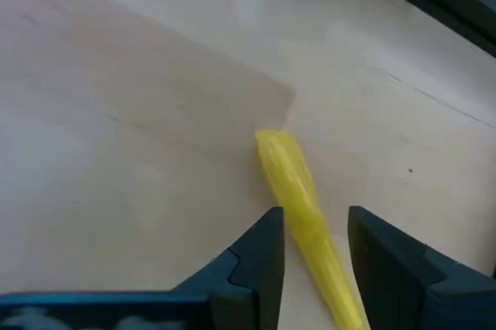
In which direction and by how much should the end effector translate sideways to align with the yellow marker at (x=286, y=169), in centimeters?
left by 1.3 centimeters
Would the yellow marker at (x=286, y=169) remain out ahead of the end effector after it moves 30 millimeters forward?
no
